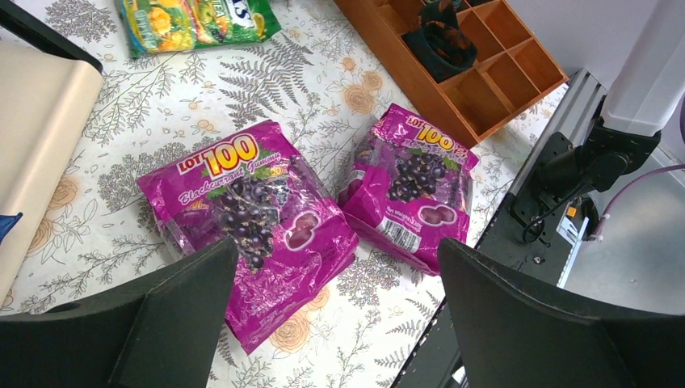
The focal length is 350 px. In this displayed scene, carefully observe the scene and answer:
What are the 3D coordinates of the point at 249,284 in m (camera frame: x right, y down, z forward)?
(-0.073, 0.067, 0.267)

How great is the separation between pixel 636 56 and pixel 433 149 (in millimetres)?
214

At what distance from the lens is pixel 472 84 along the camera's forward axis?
496 mm

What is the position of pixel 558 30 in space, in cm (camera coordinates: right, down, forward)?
(40.8, -31.9, 65.3)

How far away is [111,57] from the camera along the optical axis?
14.15 inches

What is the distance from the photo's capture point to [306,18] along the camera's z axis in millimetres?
471

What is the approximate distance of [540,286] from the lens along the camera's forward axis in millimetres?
89

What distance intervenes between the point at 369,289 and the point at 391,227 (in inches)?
2.97

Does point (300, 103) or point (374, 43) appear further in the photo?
point (374, 43)

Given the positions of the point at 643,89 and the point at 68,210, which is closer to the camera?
the point at 68,210

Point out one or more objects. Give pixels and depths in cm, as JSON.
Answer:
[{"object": "orange-brown compartment tray", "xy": [485, 89], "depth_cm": 48.5}]

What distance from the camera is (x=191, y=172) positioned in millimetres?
281

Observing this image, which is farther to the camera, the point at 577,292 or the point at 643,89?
the point at 577,292

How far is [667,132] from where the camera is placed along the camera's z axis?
64.7cm

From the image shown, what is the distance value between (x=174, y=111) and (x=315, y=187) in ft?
0.58

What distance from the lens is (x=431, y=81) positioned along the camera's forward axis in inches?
17.32

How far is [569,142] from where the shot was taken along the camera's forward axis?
1.822 feet

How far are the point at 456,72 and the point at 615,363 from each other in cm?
44.3
